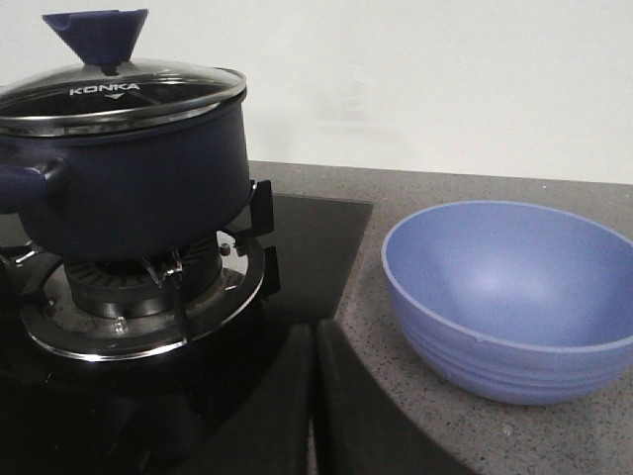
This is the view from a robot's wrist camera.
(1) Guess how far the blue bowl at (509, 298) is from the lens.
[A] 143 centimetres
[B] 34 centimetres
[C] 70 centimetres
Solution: [B] 34 centimetres
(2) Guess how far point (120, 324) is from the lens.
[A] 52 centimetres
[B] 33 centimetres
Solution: [B] 33 centimetres
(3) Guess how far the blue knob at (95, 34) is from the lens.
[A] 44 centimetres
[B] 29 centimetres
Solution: [B] 29 centimetres
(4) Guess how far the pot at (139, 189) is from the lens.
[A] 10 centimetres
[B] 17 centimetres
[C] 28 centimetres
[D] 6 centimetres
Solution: [C] 28 centimetres
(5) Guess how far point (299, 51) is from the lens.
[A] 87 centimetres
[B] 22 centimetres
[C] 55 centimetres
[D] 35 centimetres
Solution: [C] 55 centimetres
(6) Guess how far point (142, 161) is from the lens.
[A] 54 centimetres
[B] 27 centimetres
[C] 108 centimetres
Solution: [B] 27 centimetres
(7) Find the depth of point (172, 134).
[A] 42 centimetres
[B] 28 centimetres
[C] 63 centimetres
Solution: [B] 28 centimetres
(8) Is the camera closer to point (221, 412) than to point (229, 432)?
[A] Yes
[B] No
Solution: [B] No
